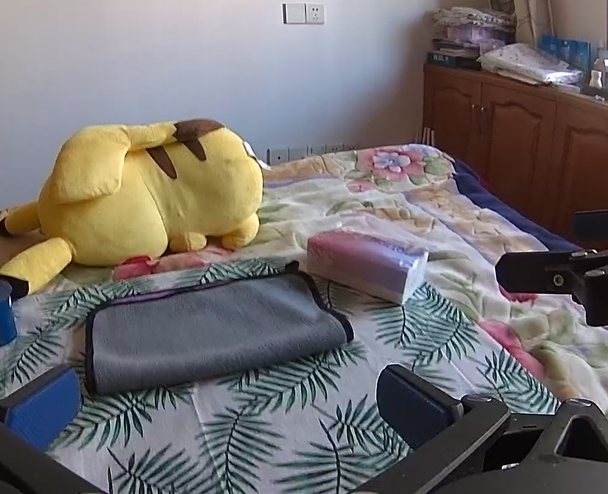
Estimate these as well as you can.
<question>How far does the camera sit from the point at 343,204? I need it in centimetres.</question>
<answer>approximately 96.1 centimetres</answer>
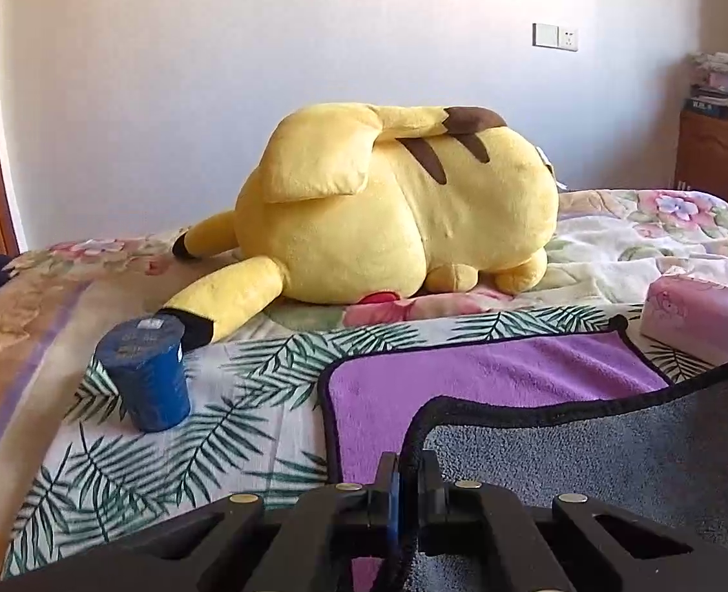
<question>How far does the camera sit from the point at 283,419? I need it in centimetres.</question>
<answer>approximately 32.9 centimetres</answer>
